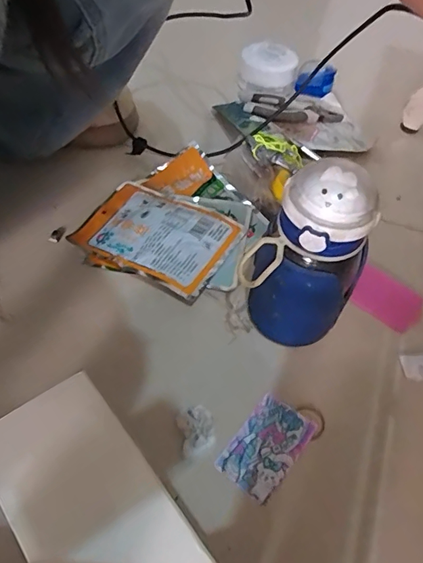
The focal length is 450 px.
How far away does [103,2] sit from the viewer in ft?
0.933

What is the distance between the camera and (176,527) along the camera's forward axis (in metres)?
0.270

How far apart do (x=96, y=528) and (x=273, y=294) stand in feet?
0.742

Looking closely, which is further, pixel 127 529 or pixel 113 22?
pixel 113 22

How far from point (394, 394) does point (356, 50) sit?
22.41 inches

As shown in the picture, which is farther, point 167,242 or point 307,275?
point 167,242

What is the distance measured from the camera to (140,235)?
1.671 ft

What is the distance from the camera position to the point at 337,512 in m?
0.371

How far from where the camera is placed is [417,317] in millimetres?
490

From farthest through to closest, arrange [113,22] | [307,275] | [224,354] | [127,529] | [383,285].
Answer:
[383,285] → [224,354] → [307,275] → [113,22] → [127,529]

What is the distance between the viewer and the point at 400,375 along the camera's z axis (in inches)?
17.65

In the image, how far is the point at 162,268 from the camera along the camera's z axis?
47.4 cm

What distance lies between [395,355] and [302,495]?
0.175 metres

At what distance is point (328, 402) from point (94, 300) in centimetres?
25.7

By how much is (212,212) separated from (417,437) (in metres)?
0.316

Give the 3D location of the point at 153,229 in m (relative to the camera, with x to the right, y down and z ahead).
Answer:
(-0.066, -0.059, 0.510)

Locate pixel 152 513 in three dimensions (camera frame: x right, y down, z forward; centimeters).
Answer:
(-3.5, 13.9, 27.1)

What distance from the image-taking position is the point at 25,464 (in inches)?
10.82

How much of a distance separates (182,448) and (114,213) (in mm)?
286

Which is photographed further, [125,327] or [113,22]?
[125,327]

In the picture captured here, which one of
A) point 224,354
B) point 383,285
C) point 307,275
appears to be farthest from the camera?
point 383,285

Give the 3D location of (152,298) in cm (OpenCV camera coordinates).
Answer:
(-6.4, 1.8, 48.6)

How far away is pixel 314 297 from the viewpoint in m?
0.385
